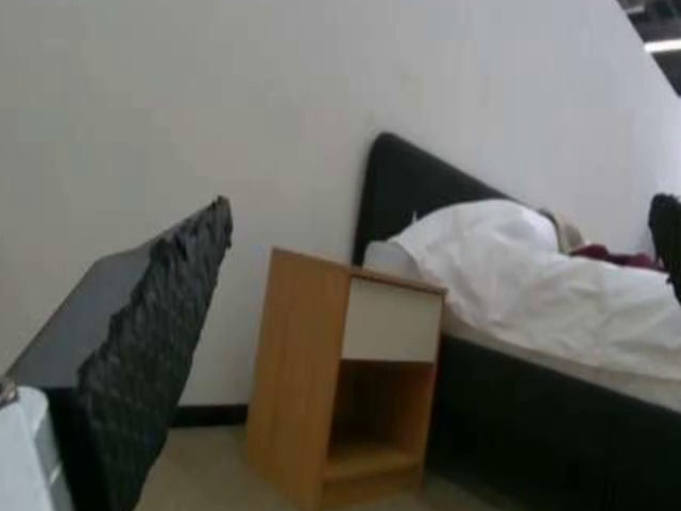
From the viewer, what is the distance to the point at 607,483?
1.178 m

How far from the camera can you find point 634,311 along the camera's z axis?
1139 mm

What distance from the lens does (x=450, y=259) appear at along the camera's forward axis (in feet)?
5.076

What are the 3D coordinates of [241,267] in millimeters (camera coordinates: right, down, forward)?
(-292, 24, 1622)

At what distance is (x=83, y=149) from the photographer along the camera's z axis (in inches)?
51.53

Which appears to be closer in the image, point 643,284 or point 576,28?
point 643,284

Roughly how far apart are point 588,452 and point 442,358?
1.480 feet

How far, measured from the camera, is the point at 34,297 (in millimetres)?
1286

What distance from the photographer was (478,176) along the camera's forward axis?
2322 mm

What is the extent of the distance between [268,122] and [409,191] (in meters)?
0.611

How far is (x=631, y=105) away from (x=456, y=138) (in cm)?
197.5

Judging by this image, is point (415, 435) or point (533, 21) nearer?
point (415, 435)

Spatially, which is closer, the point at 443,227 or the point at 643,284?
the point at 643,284

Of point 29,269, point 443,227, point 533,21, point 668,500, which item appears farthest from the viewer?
point 533,21

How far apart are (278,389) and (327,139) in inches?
27.78

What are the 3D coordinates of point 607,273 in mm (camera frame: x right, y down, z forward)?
(676, 35, 1238)

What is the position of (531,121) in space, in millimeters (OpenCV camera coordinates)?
(994, -521, 2557)

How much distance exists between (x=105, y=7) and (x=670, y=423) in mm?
1495

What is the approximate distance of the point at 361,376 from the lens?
1619mm

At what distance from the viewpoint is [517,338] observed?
1.335 meters

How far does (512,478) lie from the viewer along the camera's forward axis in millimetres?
1397

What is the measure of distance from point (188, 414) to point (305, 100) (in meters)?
0.800

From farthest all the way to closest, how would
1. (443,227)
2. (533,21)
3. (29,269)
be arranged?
(533,21)
(443,227)
(29,269)
